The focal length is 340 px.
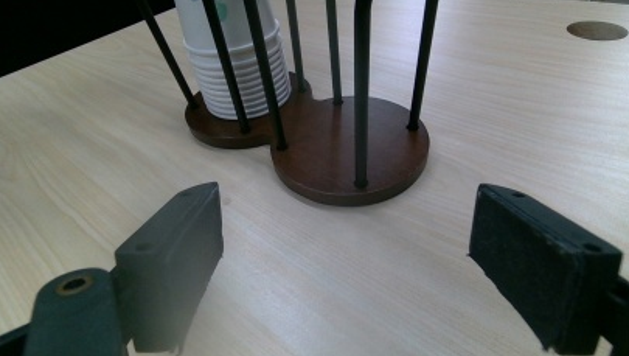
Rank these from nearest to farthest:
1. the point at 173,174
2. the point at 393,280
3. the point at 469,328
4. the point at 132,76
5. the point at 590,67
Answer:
the point at 469,328 → the point at 393,280 → the point at 173,174 → the point at 590,67 → the point at 132,76

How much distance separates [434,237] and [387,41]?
0.26m

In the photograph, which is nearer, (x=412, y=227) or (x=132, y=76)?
(x=412, y=227)

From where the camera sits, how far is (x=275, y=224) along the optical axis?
0.652 feet

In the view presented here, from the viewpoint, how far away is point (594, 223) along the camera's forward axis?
17.4cm

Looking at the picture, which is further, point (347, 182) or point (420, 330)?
point (347, 182)

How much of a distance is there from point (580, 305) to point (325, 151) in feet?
0.57

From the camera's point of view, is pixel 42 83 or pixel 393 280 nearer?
pixel 393 280

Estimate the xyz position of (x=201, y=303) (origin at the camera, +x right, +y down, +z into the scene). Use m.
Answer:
(-0.056, 0.062, 0.167)

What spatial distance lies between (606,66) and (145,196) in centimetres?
37.9

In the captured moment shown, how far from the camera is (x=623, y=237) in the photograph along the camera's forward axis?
167mm

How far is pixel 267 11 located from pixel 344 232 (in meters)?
0.16

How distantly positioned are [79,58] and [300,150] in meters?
0.37

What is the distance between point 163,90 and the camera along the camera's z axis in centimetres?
33.7

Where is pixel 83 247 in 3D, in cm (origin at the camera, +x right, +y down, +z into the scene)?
(-13.9, 4.2, 20.2)

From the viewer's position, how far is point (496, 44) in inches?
13.03

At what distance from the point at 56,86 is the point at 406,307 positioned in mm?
426

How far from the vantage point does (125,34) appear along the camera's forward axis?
1.554 ft

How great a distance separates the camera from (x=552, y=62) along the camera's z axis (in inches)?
11.58

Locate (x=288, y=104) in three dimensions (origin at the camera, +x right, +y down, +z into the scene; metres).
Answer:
(-0.021, -0.058, 0.271)

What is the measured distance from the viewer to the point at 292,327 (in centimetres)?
15.3

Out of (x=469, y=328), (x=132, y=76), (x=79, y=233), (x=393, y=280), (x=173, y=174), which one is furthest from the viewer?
(x=132, y=76)

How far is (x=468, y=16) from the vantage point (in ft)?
1.27
